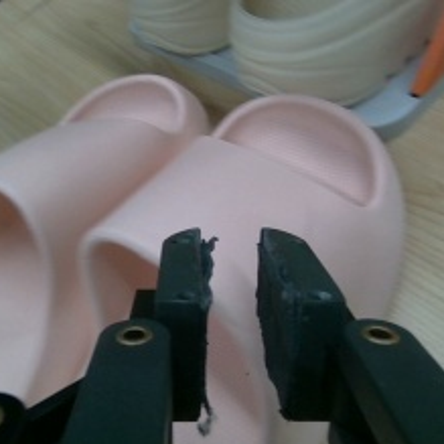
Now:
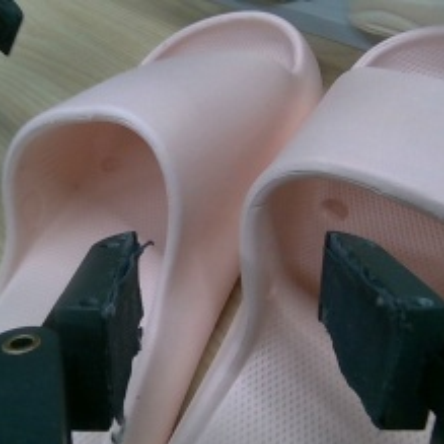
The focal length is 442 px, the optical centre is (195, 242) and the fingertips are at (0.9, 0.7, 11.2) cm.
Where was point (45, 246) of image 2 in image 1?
out of view
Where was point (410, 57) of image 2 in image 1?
[258, 120]
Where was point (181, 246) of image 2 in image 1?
[56, 283]
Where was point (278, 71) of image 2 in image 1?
[154, 135]
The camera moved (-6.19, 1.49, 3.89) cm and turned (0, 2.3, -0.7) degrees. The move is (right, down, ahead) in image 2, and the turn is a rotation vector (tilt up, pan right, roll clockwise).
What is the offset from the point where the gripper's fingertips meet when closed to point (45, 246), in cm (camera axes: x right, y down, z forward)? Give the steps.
In image 1: out of view, so can't triangulate
Depth by eye ≈ 19.4 cm
Right of the camera = (x - centre x) * depth / focal length = (45 - 195) * 19.4 / 442 = -6.6 cm
Down from the camera = (y - centre y) * depth / focal length = (246 - 242) * 19.4 / 442 = 0.2 cm
Offset = (right, down, depth) - fingertips = (-6.6, 0.2, 19.4) - (0.9, 0.7, 11.2) = (-7.5, -0.5, 8.2) cm
Would the fingertips close on that exact spot? no
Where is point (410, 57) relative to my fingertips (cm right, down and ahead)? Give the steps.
In image 1: (258, 120)
Lens distortion: small
Corrected for the turn = (258, 120) rotated by (0, -2.3, 0.7) degrees = (241, 121)
Shift in x = 241 - 410 = -169 px
Pixels from centre = 241 - 195 = 46 px
Depth = (focal length * move right - pixels from centre * move ahead) / shift = (442 * (-6.19) - 46 * 3.89) / (-169) = (-2735.98 - 178.94) / (-169) = -2914.92 / (-169) = 17.2 cm
Right of the camera = (x - centre x) * depth / focal length = (410 - 195) * 17.2 / 442 = 8.4 cm
Down from the camera = (y - centre y) * depth / focal length = (57 - 242) * 17.2 / 442 = -7.2 cm
Offset = (right, down, depth) - fingertips = (8.4, -7.2, 17.2) - (0.9, 0.7, 11.2) = (7.5, -7.9, 6.0) cm
Would the fingertips close on that exact spot? no
